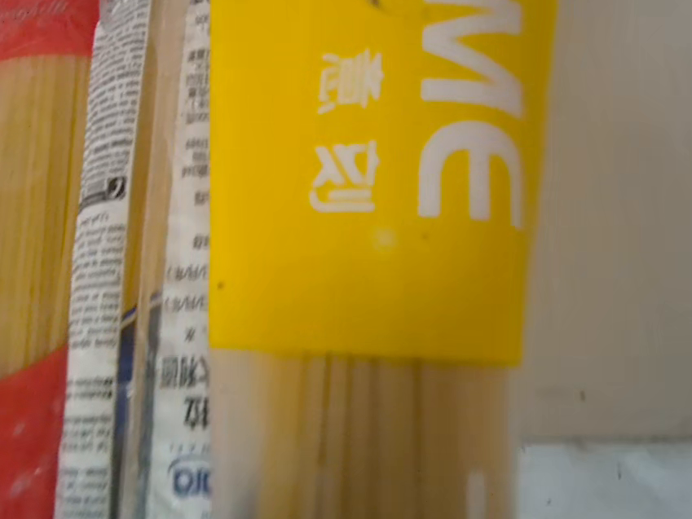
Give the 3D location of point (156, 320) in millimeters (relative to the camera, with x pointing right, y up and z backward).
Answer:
(-51, -15, -154)

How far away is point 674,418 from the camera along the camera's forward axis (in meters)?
0.12

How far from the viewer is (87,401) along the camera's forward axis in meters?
0.16

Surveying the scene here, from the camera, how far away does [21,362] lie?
0.18 meters

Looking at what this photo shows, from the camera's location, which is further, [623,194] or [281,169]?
[623,194]

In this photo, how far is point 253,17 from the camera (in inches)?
3.51

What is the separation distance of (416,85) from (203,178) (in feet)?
0.32

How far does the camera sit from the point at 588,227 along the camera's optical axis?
13.4 cm

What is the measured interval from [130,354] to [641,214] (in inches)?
5.32

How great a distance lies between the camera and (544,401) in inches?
5.30

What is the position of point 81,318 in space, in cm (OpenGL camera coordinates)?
(-7.5, -1.5, -16.3)

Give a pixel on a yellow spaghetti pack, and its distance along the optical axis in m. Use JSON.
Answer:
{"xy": [376, 129], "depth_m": 0.071}

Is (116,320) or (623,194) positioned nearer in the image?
(623,194)

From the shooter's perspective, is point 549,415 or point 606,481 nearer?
point 549,415

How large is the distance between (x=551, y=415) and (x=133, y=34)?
0.16 meters

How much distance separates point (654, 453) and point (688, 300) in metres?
0.08

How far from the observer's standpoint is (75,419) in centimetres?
15.8

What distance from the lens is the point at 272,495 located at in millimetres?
69
